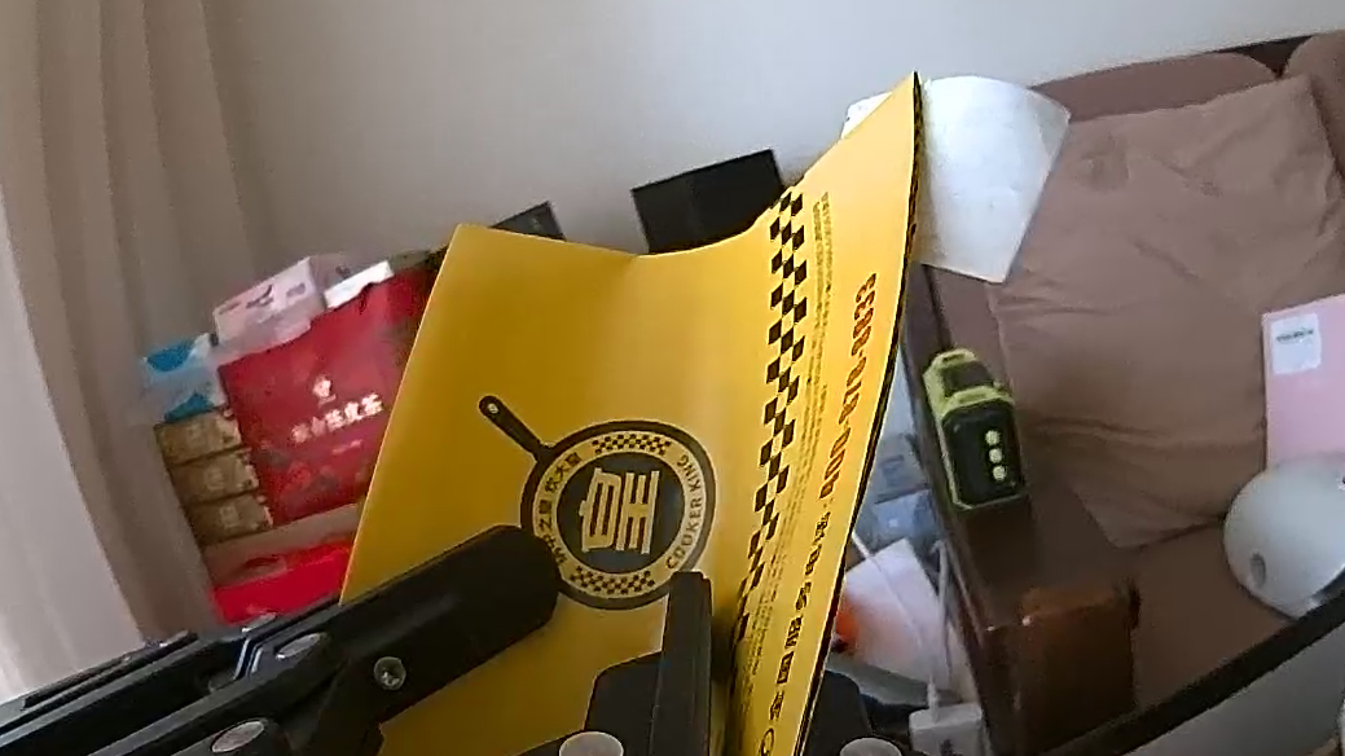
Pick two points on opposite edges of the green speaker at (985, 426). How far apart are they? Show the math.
True span ≈ 6.2 cm
Edge pixels: (933, 437), (1015, 421)
Apparent span = √((1015 − 933)² + (437 − 421)²) = 84 px
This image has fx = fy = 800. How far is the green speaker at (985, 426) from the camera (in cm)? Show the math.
Depth = focal length × true span / apparent span = 800 × 6.2 / 84 = 59.0 cm
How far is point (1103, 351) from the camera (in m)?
0.757
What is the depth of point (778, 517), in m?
0.115
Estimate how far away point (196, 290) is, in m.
0.941
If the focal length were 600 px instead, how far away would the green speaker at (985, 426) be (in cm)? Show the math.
Depth = focal length × true span / apparent span = 600 × 6.2 / 84 = 44.3 cm
